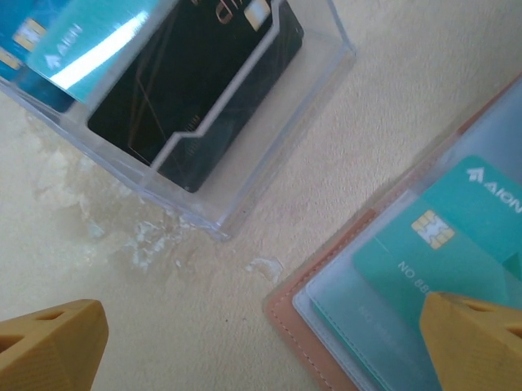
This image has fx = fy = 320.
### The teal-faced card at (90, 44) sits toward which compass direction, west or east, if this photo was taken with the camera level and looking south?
east

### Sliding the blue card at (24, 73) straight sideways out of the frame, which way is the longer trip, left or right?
right

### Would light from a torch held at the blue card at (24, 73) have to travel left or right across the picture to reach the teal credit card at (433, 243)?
right

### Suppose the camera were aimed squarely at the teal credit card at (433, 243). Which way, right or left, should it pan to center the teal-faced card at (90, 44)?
left

